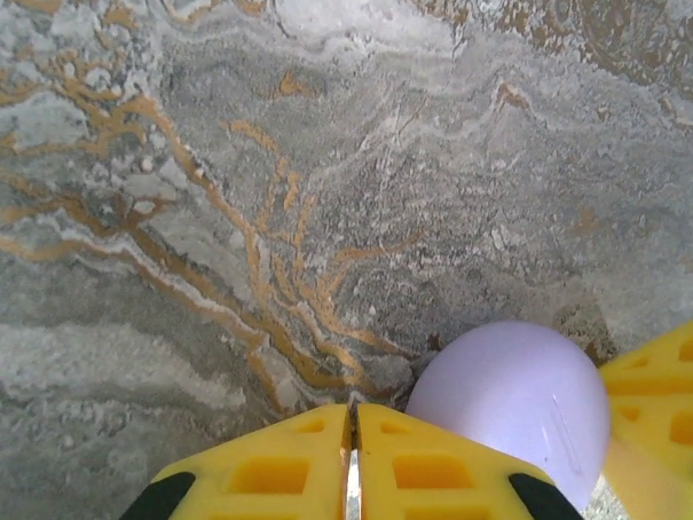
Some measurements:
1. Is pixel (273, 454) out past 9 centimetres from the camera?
No
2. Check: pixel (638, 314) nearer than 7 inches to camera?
Yes
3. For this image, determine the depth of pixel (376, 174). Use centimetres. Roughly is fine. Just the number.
9
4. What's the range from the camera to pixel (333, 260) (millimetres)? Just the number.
90
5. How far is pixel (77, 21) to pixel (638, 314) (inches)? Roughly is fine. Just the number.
6
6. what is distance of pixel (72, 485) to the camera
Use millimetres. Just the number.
74
